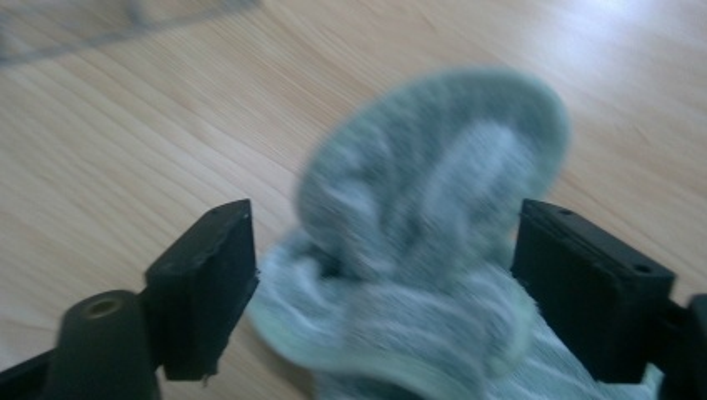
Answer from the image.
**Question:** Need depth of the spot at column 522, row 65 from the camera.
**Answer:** about 24.7 cm

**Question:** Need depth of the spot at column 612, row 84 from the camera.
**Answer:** about 24.8 cm

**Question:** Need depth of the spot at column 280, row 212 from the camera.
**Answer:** about 18.9 cm

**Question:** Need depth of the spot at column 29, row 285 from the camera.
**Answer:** about 16.5 cm

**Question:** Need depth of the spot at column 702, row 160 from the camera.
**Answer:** about 22.9 cm

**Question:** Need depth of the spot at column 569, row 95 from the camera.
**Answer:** about 24.0 cm

